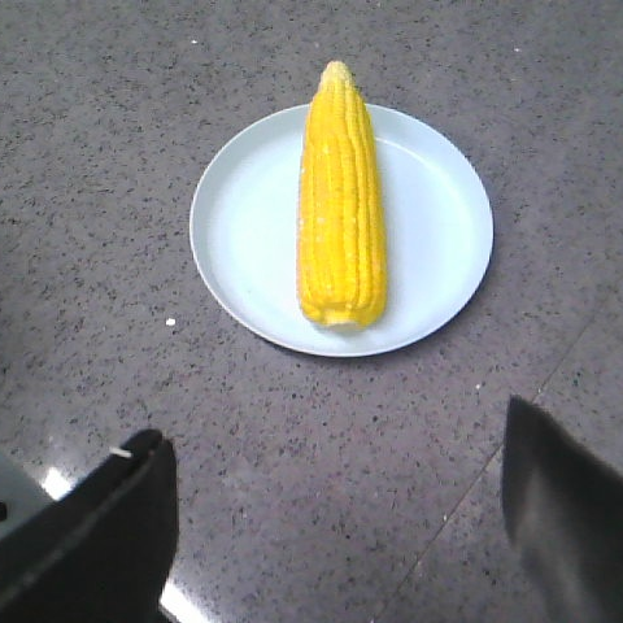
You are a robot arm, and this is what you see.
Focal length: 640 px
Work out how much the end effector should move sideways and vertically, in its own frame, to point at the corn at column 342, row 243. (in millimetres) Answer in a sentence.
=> In gripper coordinates, pointing the fingers straight at the corn at column 342, row 243 calls for a shift of 1 mm right and 24 mm down.
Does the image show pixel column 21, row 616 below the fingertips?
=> Yes.
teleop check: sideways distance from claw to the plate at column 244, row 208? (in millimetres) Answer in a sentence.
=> The lateral shift required before the jaws line up with the plate at column 244, row 208 is 61 mm left.
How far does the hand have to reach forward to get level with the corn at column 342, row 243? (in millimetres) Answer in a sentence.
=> Along the tool axis, the corn at column 342, row 243 sits beyond the tool tip by 239 mm.
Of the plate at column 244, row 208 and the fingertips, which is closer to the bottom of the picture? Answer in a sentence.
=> The fingertips are closer to the bottom edge than the plate at column 244, row 208.
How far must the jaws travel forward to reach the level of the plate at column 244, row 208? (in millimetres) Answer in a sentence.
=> Only counting the approach direction, the plate at column 244, row 208 is forward of the fingertip plane by 306 mm.
